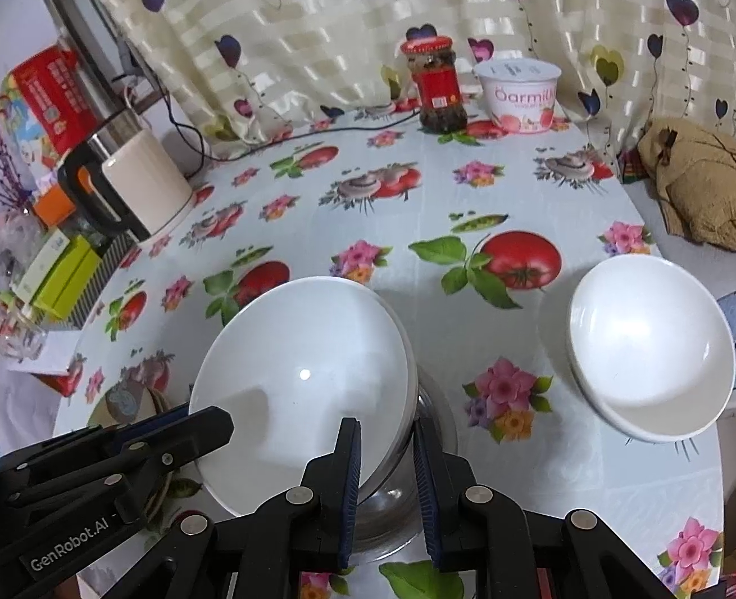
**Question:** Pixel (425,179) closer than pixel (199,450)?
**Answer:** no

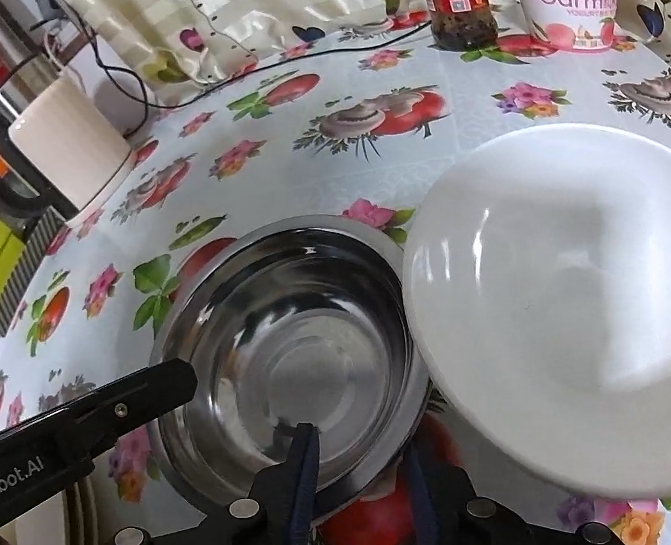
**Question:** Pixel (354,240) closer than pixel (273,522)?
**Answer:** no

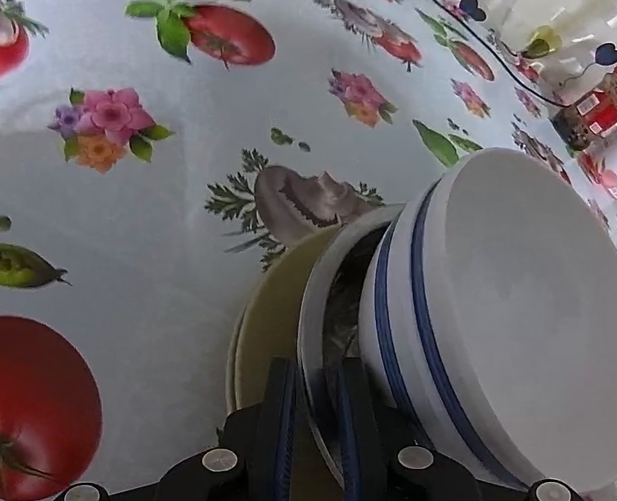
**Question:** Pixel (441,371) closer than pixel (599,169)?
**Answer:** yes

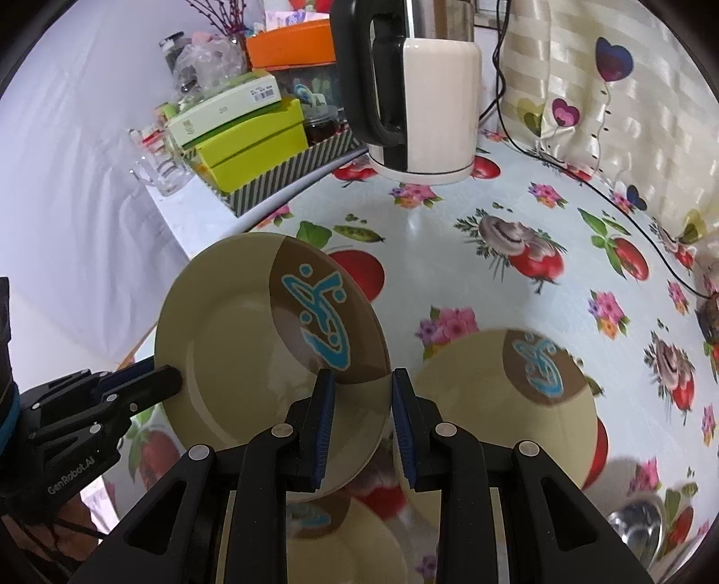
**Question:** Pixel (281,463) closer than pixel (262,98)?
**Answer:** yes

